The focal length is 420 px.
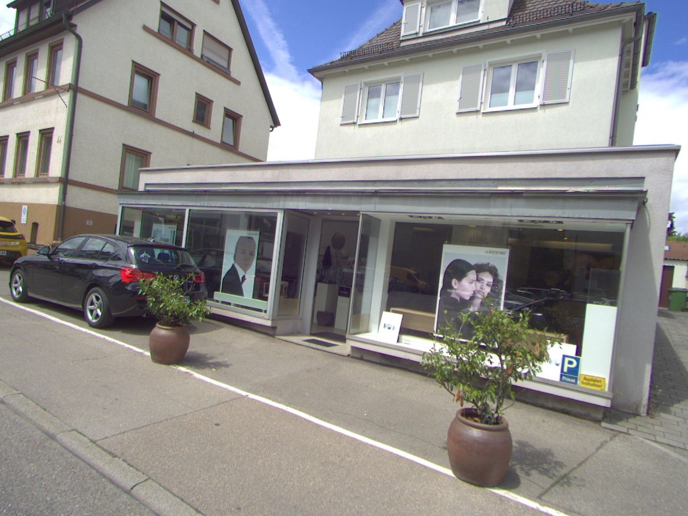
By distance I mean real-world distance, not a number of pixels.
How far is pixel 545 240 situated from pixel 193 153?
535 inches

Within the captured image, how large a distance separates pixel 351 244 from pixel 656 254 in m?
8.05

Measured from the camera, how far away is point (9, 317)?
21.7 feet

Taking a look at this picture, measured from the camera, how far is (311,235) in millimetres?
8007

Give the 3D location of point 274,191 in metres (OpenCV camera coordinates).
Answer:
(-1.37, -1.26, 8.41)

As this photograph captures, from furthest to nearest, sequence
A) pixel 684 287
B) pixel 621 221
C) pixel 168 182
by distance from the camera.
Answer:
1. pixel 684 287
2. pixel 168 182
3. pixel 621 221

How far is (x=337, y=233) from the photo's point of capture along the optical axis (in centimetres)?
1265

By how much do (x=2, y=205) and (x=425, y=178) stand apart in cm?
1654

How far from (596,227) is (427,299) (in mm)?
5856

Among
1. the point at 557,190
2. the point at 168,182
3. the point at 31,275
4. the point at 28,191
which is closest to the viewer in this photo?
the point at 557,190

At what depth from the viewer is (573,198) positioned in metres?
5.02

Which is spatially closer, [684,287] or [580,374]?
[580,374]

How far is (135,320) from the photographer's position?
7.36m

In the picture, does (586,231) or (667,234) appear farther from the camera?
(586,231)

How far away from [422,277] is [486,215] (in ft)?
23.7

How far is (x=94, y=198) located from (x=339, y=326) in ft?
33.4

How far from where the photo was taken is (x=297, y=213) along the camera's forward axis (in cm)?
769

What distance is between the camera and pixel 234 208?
7.99m

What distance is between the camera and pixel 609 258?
1022 cm

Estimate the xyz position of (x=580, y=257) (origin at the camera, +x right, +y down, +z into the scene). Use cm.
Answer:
(578, -1, 1055)

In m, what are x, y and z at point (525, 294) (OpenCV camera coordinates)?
(4.72, 0.92, 11.13)

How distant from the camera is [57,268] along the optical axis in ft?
23.1

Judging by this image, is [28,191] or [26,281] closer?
[26,281]
